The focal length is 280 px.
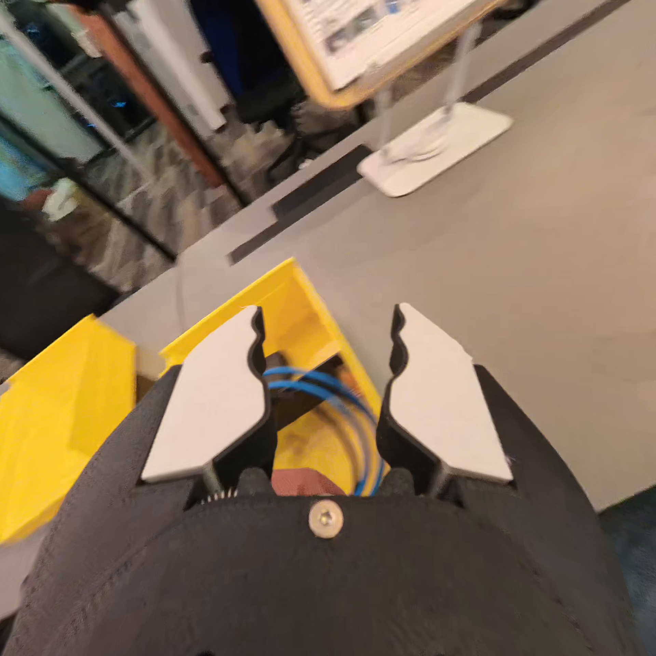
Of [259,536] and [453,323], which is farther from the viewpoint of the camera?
[453,323]

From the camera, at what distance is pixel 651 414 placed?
22.9cm

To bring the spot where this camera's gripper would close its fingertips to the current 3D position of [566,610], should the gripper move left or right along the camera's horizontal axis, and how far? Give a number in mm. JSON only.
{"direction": "right", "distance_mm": 35}

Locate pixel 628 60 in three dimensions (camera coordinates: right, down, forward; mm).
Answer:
(461, -409, 422)

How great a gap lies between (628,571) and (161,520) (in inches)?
12.79

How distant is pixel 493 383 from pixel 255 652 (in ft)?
0.26

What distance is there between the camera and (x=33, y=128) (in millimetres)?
4068

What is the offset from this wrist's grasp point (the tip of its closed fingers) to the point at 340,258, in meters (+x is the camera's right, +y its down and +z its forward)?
(0.022, -0.107, 0.326)

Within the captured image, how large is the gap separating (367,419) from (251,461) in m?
0.25

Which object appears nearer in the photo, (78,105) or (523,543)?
(523,543)

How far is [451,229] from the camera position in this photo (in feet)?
1.33

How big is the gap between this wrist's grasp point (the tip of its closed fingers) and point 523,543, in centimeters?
11.1

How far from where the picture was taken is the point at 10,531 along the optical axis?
0.40 m

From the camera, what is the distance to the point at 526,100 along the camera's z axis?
1.549ft

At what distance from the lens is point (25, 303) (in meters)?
0.91

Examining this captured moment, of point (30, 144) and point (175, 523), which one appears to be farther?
point (30, 144)

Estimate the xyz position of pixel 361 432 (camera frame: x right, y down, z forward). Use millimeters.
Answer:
(35, 110, 290)

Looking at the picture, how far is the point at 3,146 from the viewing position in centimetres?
406.4

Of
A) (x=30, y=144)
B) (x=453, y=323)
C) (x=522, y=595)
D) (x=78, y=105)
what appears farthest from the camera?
(x=78, y=105)

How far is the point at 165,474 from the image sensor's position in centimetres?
6.0

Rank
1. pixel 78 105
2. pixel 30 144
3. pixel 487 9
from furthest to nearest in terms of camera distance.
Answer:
1. pixel 78 105
2. pixel 30 144
3. pixel 487 9

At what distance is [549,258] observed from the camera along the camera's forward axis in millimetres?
326

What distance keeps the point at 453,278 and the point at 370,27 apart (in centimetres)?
34.7

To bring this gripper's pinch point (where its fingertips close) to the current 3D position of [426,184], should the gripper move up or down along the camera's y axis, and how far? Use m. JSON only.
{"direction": "up", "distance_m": 0.236}

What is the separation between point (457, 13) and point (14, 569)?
102.3cm

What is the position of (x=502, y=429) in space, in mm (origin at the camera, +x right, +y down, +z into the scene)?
(43, 25, 69)

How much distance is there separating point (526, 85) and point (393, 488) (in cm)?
72.3
